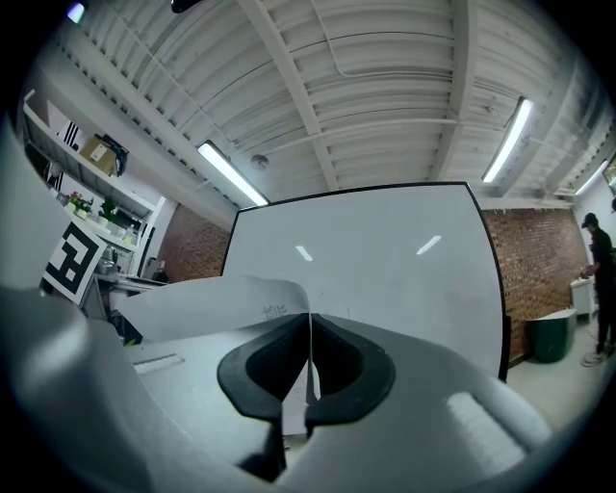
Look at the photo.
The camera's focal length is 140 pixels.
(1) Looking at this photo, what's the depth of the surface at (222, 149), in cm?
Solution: 149.6 centimeters
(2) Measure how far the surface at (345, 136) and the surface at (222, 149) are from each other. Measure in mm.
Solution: 1483 millimeters
